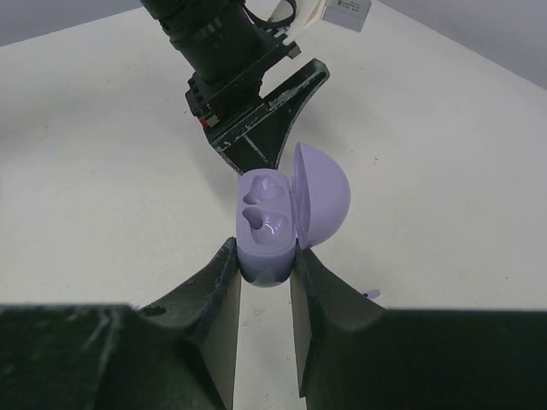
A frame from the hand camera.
Q1. Say whether the spot at pixel [77, 93] sits closer to the lens than the spot at pixel [530, 265] does. (yes/no)
A1. No

Q2. Could you figure out which of the spot at pixel [343, 308] and the spot at pixel [127, 236] is farther away?
A2. The spot at pixel [127, 236]

Q3. What's the spatial distance between the spot at pixel [77, 93] and the spot at pixel [401, 37]?
A3. 48 cm

Q4. Work out how far the spot at pixel [364, 304] is from the camera's viewpoint.
A4. 8 cm

Q5. Which has the lower depth value, the spot at pixel [401, 37] or the spot at pixel [432, 287]?
A5. The spot at pixel [432, 287]

